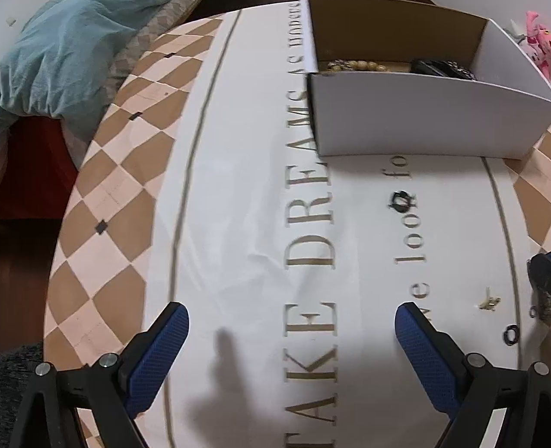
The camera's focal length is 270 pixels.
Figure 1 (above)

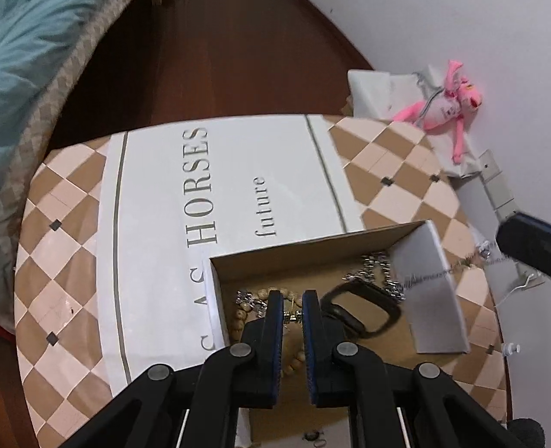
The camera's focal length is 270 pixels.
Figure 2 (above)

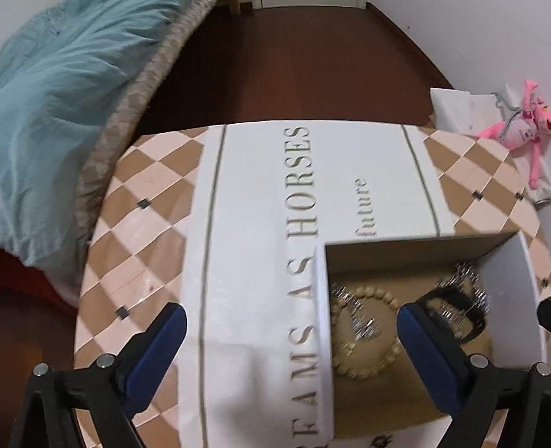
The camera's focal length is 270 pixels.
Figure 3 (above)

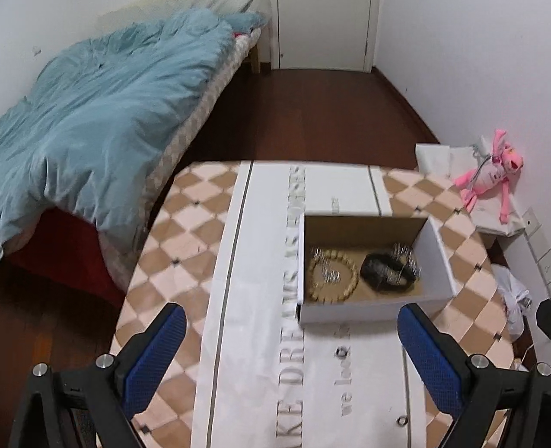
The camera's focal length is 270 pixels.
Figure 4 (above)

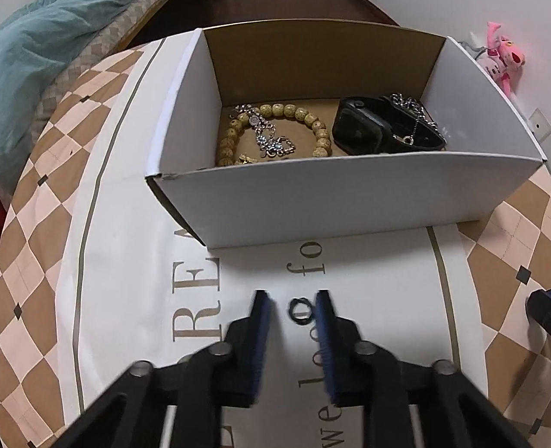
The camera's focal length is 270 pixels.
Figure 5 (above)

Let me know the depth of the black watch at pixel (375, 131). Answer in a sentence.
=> Looking through the camera, the black watch at pixel (375, 131) is about 13.5 cm away.
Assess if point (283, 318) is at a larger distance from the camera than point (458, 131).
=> No.
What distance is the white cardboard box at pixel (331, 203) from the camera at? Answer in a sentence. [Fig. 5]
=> Relative to the camera, the white cardboard box at pixel (331, 203) sits at a depth of 10.5 cm.
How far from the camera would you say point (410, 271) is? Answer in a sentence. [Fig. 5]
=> From the lens, point (410, 271) is about 13.1 cm away.
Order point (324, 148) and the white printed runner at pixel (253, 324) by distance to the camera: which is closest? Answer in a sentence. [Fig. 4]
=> For point (324, 148) versus the white printed runner at pixel (253, 324), closer to the camera is the white printed runner at pixel (253, 324).
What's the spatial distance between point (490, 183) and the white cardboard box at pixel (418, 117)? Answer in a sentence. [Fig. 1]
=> As the crow flies, point (490, 183) to the white cardboard box at pixel (418, 117) is 8.1 cm.
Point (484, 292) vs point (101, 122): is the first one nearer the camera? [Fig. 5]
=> Yes.
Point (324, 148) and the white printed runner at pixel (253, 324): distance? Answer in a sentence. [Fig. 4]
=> The vector from point (324, 148) to the white printed runner at pixel (253, 324) has a length of 113.5 cm.
